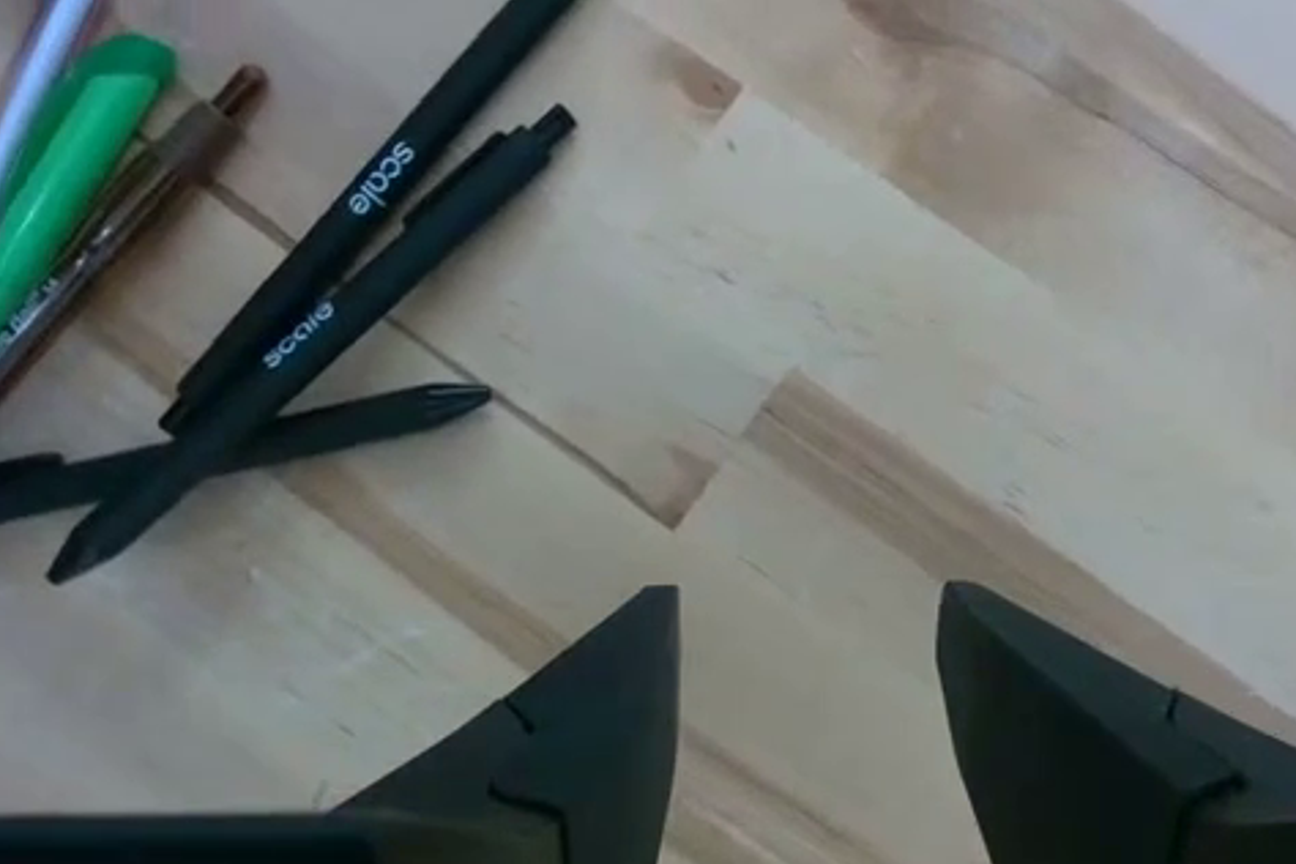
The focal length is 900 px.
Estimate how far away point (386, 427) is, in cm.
19.3
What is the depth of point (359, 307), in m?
0.19
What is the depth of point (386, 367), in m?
0.20
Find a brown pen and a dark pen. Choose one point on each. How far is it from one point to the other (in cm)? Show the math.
Brown pen: at (176, 159), depth ≈ 19.7 cm
Dark pen: at (460, 209), depth ≈ 19.0 cm
Offset across the image ≈ 6.8 cm
Depth offset = 19.7 - 19.0 = 0.7 cm
Straight-line distance = √(offset across the image² + depth offset²) = √(6.8² + 0.7²) = 6.8 cm
